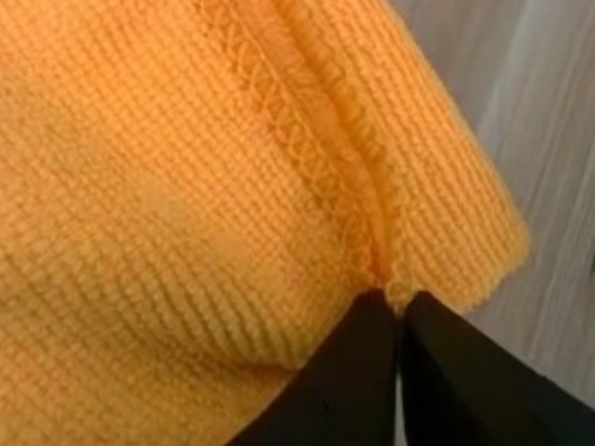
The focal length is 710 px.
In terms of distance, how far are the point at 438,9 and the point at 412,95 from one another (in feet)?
0.120

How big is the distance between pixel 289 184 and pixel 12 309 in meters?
0.042

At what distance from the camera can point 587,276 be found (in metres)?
0.137

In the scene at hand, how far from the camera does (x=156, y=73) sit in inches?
4.20

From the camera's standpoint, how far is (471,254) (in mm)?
111

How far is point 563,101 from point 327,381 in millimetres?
95

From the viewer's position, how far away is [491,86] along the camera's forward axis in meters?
0.138

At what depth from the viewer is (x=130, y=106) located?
0.343 feet

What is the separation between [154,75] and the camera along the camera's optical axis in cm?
10.6

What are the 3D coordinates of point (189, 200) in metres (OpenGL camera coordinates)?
(-0.015, 0.003, -0.103)

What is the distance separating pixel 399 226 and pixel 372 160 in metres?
0.011

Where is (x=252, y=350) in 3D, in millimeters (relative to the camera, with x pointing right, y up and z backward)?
(-6, -18, -101)

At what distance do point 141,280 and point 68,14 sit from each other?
4.1cm

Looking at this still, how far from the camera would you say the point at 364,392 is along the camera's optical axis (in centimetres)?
7.2

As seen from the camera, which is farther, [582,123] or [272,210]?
[582,123]

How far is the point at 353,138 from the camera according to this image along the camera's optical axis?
10.9 centimetres

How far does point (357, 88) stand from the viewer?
0.108m

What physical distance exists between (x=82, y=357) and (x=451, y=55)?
88 mm

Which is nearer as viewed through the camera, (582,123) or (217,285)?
(217,285)

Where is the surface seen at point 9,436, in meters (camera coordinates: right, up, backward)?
(-0.036, -0.027, -0.092)
